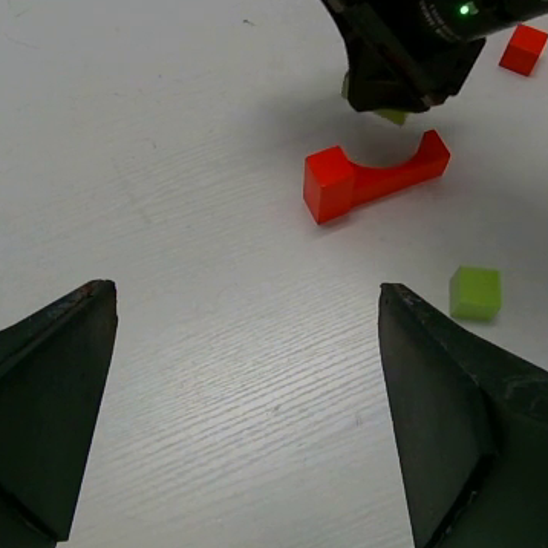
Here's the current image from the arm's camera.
1. For grasp planning: is the width of the lime-green block located at (476, 287) less than 2 inches?
yes
2. With the wrist camera held in place, toward which side should the lime-green block located at (476, 287) be moved to centre it horizontally in the image?
left
